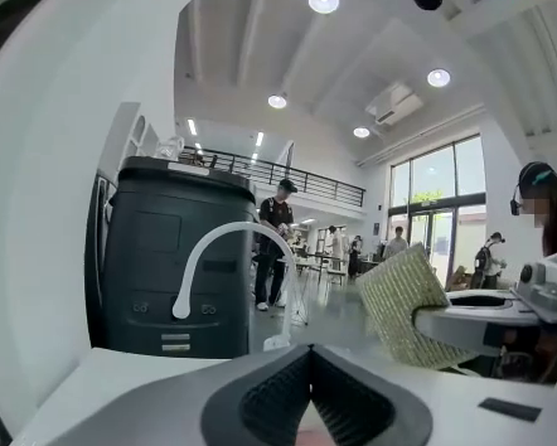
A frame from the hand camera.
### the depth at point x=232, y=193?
The range from the camera to point x=232, y=193 is 0.7 meters.

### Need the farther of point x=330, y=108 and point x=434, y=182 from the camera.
Of point x=330, y=108 and point x=434, y=182, the one farther from the camera is point x=330, y=108.

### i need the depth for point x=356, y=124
The distance between the camera and point x=356, y=124 comes out to 5.2 meters.

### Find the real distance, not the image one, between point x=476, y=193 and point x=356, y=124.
The segment joining point x=476, y=193 and point x=356, y=124 has a length of 3.8 meters.

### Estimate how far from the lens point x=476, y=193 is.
Point x=476, y=193 appears at a camera distance of 2.8 meters.

